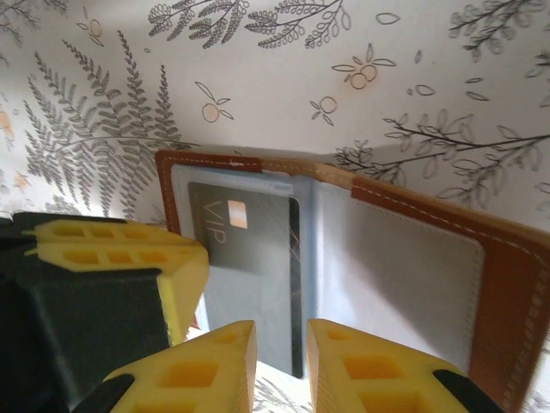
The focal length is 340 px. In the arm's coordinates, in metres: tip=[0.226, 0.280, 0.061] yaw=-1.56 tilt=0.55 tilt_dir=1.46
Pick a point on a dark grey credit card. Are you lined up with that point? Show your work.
Dark grey credit card: pixel (249, 258)
Where the gripper would land: (331, 272)
Error right in the picture: about -0.035 m
Error up in the picture: about -0.003 m
Picture right, in the arm's axes = (cos(yaw), sin(yaw)) = (cos(-1.56), sin(-1.56)) = (0.011, -1.000)
Picture up, in the arm's axes = (-sin(yaw), cos(yaw)) = (1.000, 0.011)
Move = error right * picture right + error up * picture up = -0.035 * (0.011, -1.000) + (-0.003) * (1.000, 0.011) = (-0.003, 0.035) m
New position = tip + move = (0.226, 0.280) + (-0.003, 0.035) = (0.223, 0.315) m
Length of the move = sqrt((-0.003)^2 + 0.035^2) = 0.035 m
Lined up (within 0.02 m)? 0.035 >= 0.02, so no
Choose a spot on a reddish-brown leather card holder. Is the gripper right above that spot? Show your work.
Reddish-brown leather card holder: pixel (507, 292)
Where the gripper would land: (331, 272)
Error right in the picture: about 0.050 m
Error up in the picture: about 0.017 m (measured in the arm's xy plane; from this camera angle, the point appears below the landing spot)
Picture right, in the arm's axes = (cos(yaw), sin(yaw)) = (cos(-1.56), sin(-1.56)) = (0.011, -1.000)
Picture up, in the arm's axes = (-sin(yaw), cos(yaw)) = (1.000, 0.011)
Move = error right * picture right + error up * picture up = 0.050 * (0.011, -1.000) + 0.017 * (1.000, 0.011) = (0.018, -0.050) m
New position = tip + move = (0.226, 0.280) + (0.018, -0.050) = (0.244, 0.230) m
Length of the move = sqrt(0.018^2 + (-0.050)^2) = 0.053 m
Lined up (within 0.02 m)? 0.053 >= 0.02, so no
